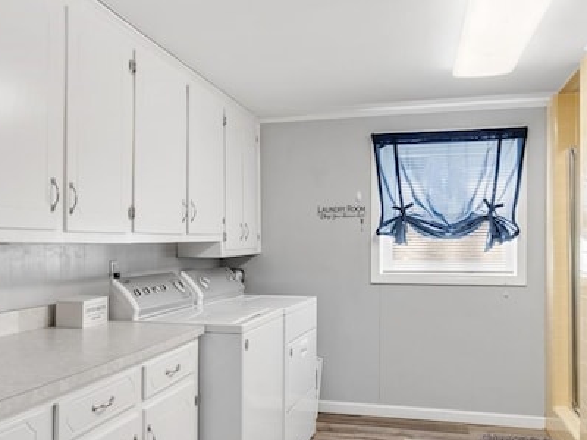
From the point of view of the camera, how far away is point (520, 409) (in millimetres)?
4281

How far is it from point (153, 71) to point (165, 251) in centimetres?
128

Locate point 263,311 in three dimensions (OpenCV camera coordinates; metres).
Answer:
(-0.16, 0.50, 3.23)

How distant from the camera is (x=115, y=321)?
284cm

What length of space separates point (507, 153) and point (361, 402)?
2.10 meters

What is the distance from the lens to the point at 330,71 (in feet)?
11.6

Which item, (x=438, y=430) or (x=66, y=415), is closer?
(x=66, y=415)

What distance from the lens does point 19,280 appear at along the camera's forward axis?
244cm

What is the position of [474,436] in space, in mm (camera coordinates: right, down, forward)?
(1227, 1471, 4076)

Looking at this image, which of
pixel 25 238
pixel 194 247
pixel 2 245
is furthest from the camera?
pixel 194 247

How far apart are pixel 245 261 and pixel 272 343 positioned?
5.58 feet

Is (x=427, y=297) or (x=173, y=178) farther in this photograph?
(x=427, y=297)

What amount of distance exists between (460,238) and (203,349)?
7.88 ft

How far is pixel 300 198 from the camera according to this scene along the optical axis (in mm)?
4711

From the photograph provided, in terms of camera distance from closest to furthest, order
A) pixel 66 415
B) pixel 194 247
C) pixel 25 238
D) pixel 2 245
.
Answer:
1. pixel 66 415
2. pixel 25 238
3. pixel 2 245
4. pixel 194 247

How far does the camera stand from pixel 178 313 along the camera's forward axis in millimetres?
3138

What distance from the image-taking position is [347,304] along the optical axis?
4.59 meters

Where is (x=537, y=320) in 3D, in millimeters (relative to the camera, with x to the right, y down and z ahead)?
(1710, 710, 4289)

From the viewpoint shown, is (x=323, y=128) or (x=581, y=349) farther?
(x=323, y=128)

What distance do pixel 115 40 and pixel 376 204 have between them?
2.51 m

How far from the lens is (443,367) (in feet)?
14.5

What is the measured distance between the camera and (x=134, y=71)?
9.05 ft

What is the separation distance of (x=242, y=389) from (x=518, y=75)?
2.49 metres
